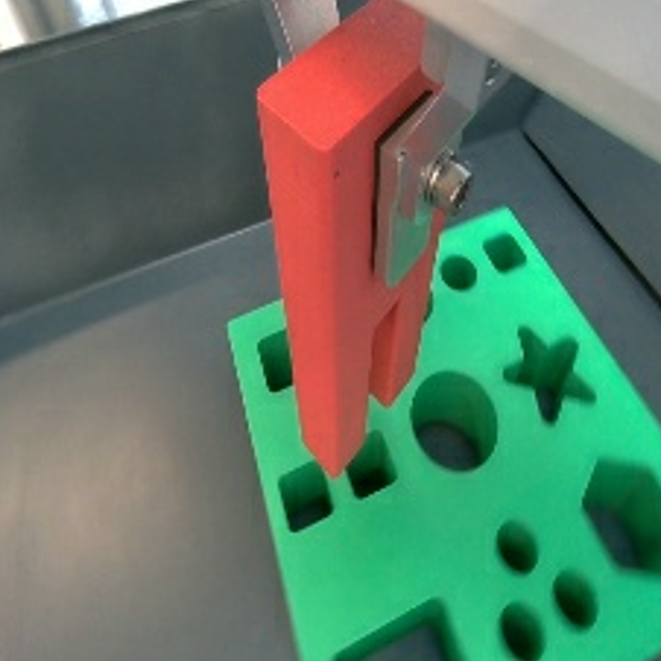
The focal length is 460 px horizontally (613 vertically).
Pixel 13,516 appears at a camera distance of 31.5 centimetres.
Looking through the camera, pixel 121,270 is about 41.1 centimetres away.
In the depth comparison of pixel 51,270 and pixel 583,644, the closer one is pixel 583,644.
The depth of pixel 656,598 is 22.6 centimetres.
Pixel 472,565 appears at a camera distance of 23.8 centimetres.
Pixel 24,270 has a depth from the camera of 38.4 centimetres.
